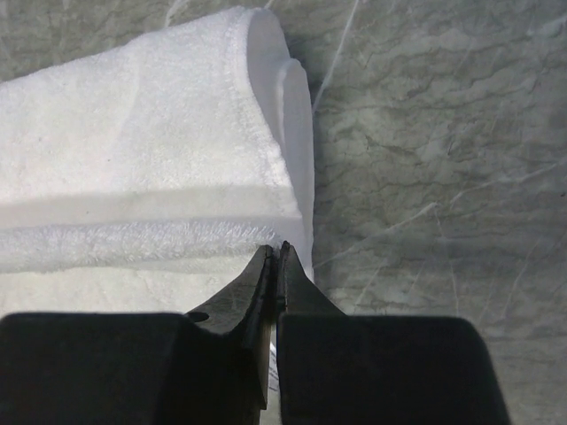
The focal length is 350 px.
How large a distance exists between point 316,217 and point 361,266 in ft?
0.132

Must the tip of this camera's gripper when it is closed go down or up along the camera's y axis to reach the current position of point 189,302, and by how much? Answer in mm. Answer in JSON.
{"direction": "down", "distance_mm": 42}

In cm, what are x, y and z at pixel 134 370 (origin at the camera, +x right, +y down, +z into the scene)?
(-1.4, 1.4, 3.1)

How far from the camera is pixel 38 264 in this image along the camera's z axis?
22.7 cm

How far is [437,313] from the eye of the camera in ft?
0.665

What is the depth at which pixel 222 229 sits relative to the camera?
0.173m

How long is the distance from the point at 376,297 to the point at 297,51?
5.94 inches

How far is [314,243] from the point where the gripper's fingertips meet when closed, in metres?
0.067

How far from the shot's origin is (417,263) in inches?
7.90

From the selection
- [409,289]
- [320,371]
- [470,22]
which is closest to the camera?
[320,371]

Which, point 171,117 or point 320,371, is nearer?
point 320,371

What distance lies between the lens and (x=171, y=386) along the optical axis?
0.032 meters

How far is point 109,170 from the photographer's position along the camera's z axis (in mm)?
199

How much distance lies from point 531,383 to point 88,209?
279mm

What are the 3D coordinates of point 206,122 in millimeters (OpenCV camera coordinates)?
(-41, -43, 171)

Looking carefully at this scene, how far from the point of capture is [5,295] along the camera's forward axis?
270mm

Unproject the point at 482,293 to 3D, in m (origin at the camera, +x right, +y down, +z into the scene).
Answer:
(0.108, 0.047, 0.195)

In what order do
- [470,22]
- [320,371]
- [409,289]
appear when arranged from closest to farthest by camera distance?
1. [320,371]
2. [470,22]
3. [409,289]

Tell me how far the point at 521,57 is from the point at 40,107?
268 millimetres

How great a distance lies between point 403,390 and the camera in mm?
29

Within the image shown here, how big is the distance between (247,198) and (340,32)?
0.345 ft

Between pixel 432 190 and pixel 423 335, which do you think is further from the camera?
pixel 432 190

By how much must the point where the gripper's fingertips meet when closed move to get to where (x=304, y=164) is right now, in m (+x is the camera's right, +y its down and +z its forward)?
(0.013, -0.044, 0.043)

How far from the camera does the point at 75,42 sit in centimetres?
23.0

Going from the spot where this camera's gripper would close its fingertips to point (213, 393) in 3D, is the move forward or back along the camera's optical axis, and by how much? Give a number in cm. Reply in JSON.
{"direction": "back", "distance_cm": 10.3}

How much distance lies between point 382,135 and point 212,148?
0.093 metres

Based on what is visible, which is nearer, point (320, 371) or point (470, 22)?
point (320, 371)
